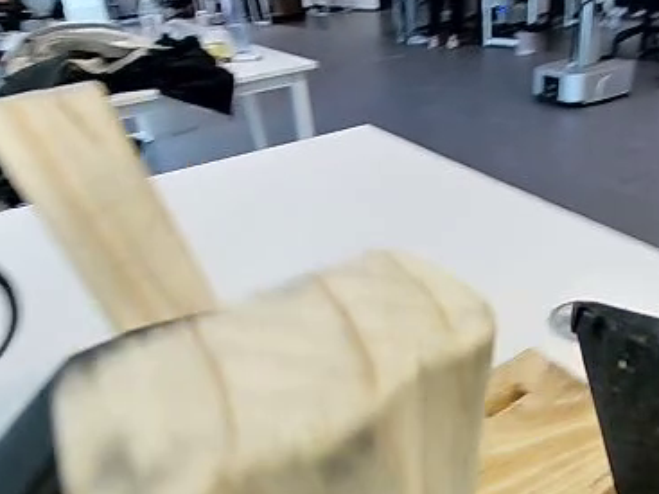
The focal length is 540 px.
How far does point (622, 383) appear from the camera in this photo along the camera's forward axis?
0.249 feet

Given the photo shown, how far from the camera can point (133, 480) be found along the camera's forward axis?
6.1cm

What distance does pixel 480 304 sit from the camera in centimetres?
8.1

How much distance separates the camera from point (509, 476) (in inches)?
10.86

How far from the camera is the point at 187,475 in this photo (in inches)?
2.39

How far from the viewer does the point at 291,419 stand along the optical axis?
0.063 metres

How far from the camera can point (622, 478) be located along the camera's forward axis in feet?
0.255

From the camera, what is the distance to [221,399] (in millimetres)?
65
